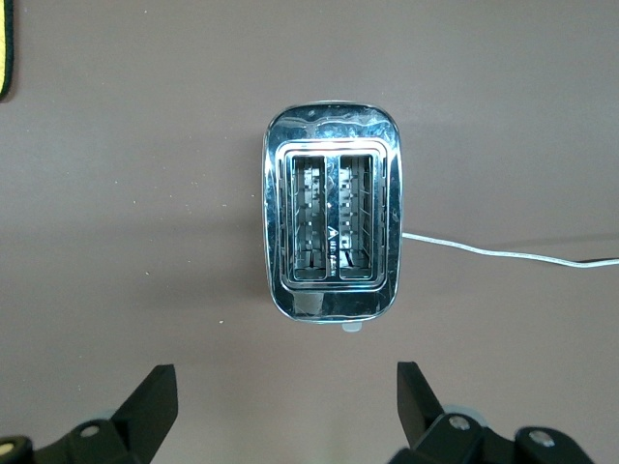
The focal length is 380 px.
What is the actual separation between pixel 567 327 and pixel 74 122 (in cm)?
85.8

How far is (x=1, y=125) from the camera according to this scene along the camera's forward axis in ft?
1.881

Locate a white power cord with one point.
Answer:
[503, 254]

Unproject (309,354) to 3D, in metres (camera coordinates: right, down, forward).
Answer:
(-0.003, 0.205, 0.634)

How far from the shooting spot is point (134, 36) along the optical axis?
0.551 meters

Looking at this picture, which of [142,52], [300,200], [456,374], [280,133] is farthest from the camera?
[456,374]

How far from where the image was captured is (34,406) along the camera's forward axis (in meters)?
0.656

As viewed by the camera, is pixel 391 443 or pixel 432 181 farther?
pixel 391 443

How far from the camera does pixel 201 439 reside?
0.664 m

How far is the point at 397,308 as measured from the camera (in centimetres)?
61.8

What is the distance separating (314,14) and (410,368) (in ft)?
1.803

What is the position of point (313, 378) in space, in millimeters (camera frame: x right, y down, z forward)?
(3, 249, 641)

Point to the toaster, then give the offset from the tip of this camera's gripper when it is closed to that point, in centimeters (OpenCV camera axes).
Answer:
(331, 225), offset (3.2, -6.8, 25.0)

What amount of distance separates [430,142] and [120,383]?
658 mm

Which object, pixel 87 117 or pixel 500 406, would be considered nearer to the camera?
pixel 87 117

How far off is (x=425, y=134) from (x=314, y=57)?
0.663 ft

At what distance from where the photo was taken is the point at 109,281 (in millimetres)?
615

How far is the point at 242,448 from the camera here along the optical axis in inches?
26.24

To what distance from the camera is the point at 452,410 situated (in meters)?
0.646
